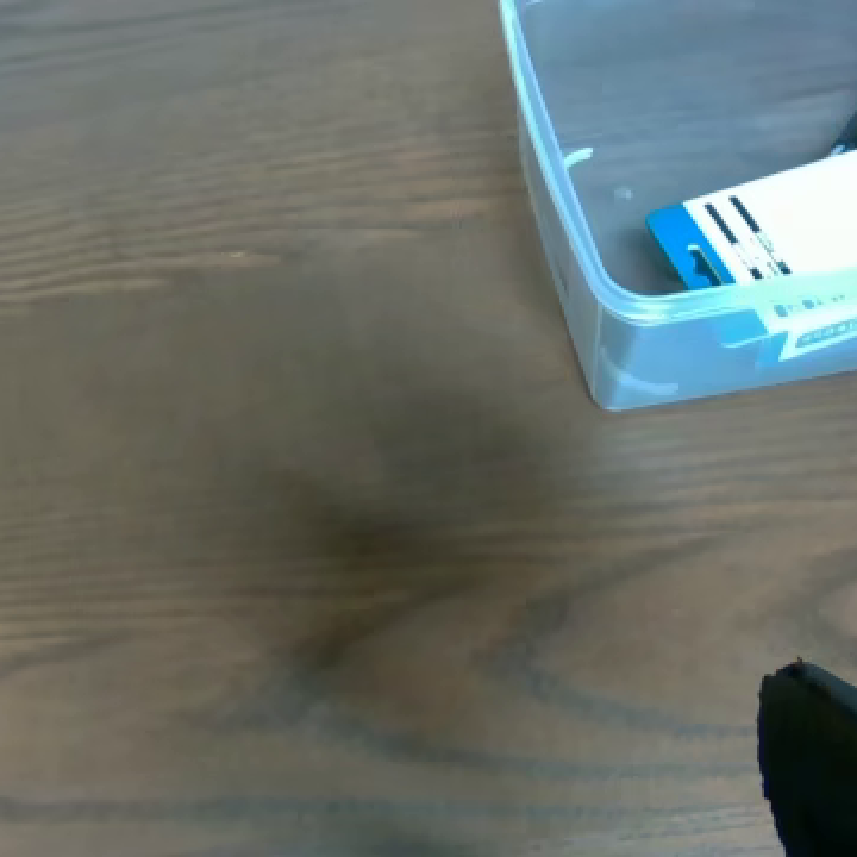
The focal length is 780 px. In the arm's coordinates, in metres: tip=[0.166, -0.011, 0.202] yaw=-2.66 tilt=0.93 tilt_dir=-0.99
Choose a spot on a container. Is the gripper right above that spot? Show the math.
Container: pixel (689, 96)
Spot straight below the gripper: (450, 780)
Error right in the picture ≈ 0.140 m
Error up in the picture ≈ 0.335 m
Picture right, in the arm's axes = (cos(yaw), sin(yaw)) = (cos(-2.66), sin(-2.66)) = (-0.886, -0.463)
Picture up, in the arm's axes = (-sin(yaw), cos(yaw)) = (0.463, -0.886)
Move = error right * picture right + error up * picture up = 0.140 * (-0.886, -0.463) + 0.335 * (0.463, -0.886) = (0.031, -0.362) m
New position = tip + move = (0.166, -0.011) + (0.031, -0.362) = (0.197, -0.373) m
Length of the move = sqrt(0.031^2 + (-0.362)^2) = 0.363 m
Lined up (within 0.02 m)? 0.363 >= 0.02, so no
